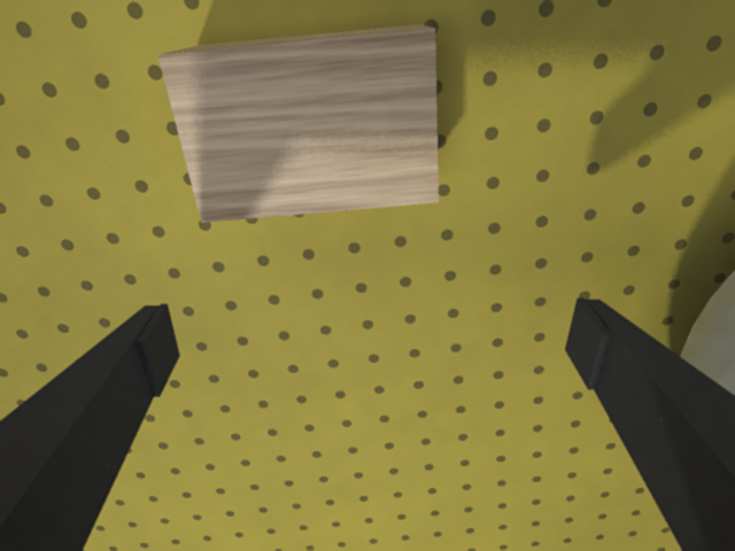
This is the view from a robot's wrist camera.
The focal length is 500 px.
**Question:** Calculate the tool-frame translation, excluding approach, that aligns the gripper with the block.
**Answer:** left 0.7 inches and up 1.9 inches

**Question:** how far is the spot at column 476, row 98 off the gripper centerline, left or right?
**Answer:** right 1.4 inches

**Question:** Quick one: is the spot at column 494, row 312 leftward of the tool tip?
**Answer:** no

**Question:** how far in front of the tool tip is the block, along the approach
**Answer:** 1.1 inches

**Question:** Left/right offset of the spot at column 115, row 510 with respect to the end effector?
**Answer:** left 5.3 inches

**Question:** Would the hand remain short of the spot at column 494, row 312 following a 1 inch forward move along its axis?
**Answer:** yes

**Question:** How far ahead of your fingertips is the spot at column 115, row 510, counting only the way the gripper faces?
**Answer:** 2.3 inches

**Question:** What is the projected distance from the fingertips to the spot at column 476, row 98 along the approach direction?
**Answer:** 2.5 inches

